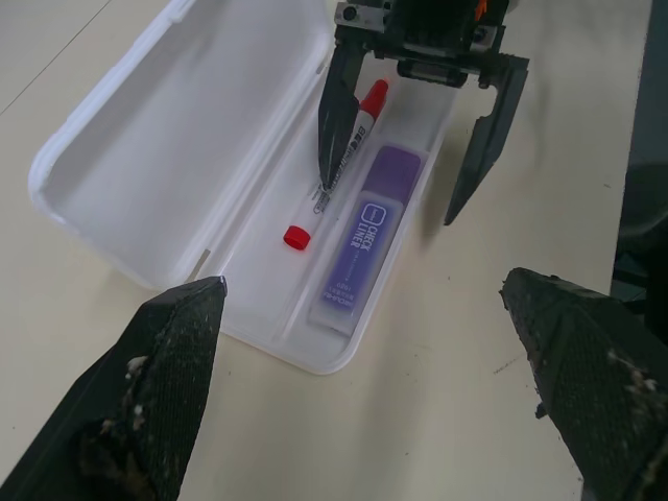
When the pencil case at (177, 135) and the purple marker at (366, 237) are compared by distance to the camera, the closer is the pencil case.
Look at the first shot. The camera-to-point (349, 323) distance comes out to 21.0 centimetres.
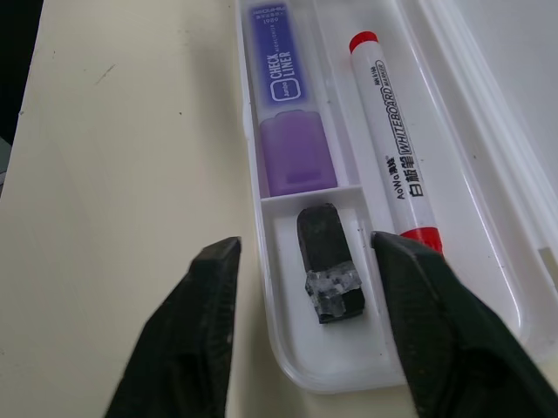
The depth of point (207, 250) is 10.2 centimetres.
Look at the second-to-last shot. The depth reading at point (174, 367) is 7.0 centimetres.
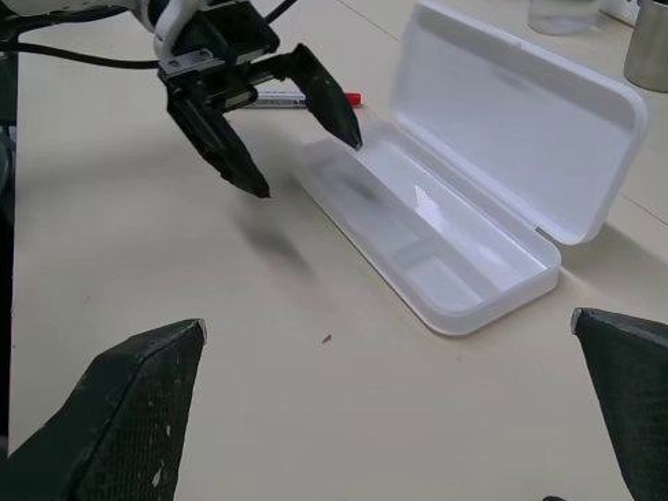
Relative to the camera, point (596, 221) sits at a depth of 28.2 centimetres.
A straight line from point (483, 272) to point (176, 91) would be 20.3 centimetres long.
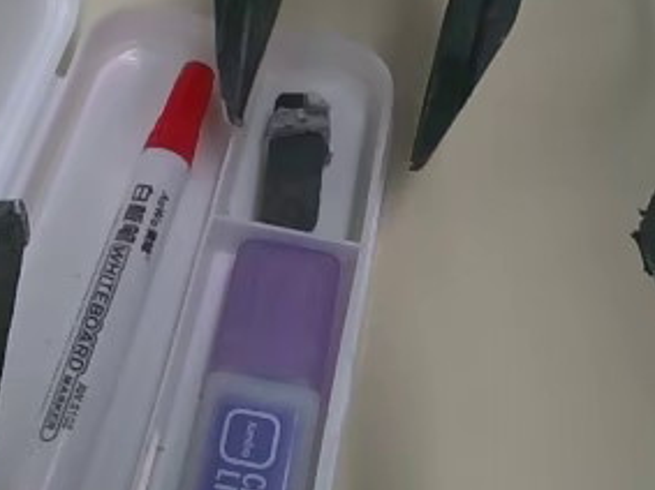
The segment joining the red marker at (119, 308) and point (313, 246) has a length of 4.9 centimetres.
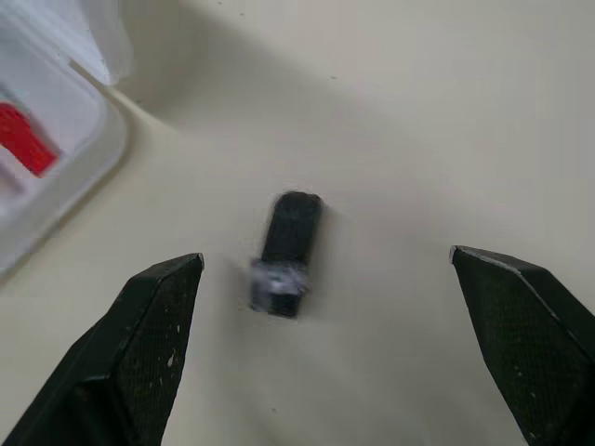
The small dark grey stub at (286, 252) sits 11.1 centimetres from the camera.
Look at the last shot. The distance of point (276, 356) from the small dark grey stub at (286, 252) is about 3.3 centimetres.
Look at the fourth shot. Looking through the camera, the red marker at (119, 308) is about 21.7 centimetres away.
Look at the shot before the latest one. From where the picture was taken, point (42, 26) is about 23.9 centimetres away.
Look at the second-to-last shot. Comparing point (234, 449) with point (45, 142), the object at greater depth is point (45, 142).
